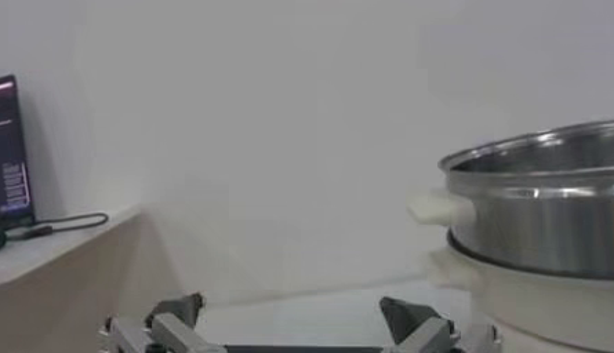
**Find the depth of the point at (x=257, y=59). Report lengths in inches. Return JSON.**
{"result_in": 29.0}

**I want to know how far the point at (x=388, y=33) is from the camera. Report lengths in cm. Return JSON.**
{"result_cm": 71.8}

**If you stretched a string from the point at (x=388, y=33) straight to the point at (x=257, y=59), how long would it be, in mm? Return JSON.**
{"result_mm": 209}

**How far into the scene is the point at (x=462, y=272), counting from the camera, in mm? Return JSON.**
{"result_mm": 404}

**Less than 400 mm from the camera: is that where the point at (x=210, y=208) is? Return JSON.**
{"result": false}

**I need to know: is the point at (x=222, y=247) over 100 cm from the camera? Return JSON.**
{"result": false}

